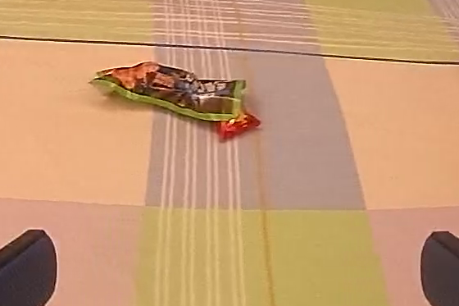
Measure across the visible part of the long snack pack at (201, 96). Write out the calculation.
Actual span ≈ 10.1 cm
Edge pixels: (129, 66), (258, 120)
Span in pixels = √((258 - 129)² + (120 - 66)²) = 140 px
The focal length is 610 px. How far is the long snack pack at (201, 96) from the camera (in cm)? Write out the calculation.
Distance = focal length · actual span / span in pixels = 610 · 10.1 / 140 = 44.0 cm
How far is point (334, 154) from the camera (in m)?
0.435
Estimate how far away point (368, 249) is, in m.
0.372
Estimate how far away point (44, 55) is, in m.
0.475
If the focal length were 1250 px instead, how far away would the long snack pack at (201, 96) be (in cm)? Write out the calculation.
Distance = focal length · actual span / span in pixels = 1250 · 10.1 / 140 = 90.2 cm
